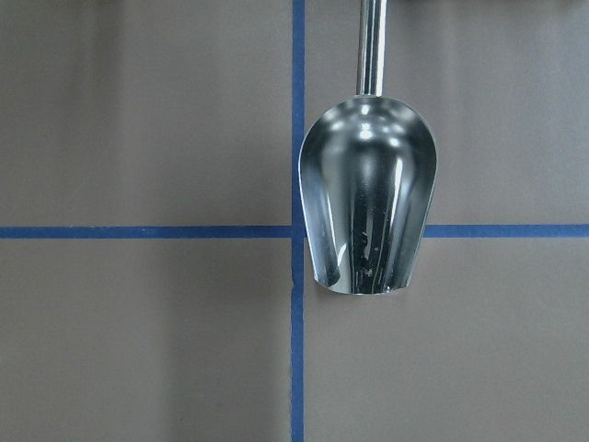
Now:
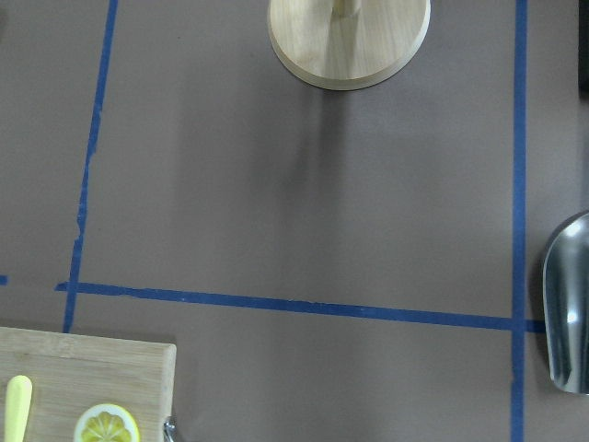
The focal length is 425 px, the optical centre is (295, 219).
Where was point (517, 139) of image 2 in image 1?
[296, 39]
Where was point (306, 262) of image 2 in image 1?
[86, 185]
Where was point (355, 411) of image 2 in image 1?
[141, 332]
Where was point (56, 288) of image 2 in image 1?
out of view
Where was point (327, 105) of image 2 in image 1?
[101, 9]
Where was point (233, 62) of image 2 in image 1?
out of view
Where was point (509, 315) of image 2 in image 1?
[289, 222]
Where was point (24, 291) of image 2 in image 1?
out of view
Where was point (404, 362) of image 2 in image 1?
[188, 279]
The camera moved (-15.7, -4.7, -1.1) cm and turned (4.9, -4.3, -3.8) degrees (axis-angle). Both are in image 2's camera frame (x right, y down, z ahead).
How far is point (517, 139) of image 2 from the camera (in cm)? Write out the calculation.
Match in image 1: (296, 39)
Lens distortion: small
Corrected for the turn = (296, 39) rotated by (-4.9, 4.3, 3.8) degrees = (338, 81)
Disparity in x = 338 - 517 = -179 px
Pixels from centre = 338 - 295 = 43 px
Depth = (focal length * move right - pixels from centre * move ahead) / disparity = (425 * (-15.7) - 43 * (-1.1)) / (-179) = (-6672.5 - (-47.3)) / (-179) = -6625.2 / (-179) = 37.0 cm
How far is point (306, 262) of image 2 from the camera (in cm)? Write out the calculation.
Match in image 1: (86, 185)
Lens distortion: small
Corrected for the turn = (86, 185) rotated by (-4.9, 4.3, 3.8) degrees = (126, 210)
Disparity in x = 126 - 306 = -180 px
Pixels from centre = 126 - 295 = -169 px
Depth = (focal length * move right - pixels from centre * move ahead) / disparity = (425 * (-15.7) - (-169) * (-1.1)) / (-180) = (-6672.5 - 185.9) / (-180) = -6858.4 / (-180) = 38.1 cm
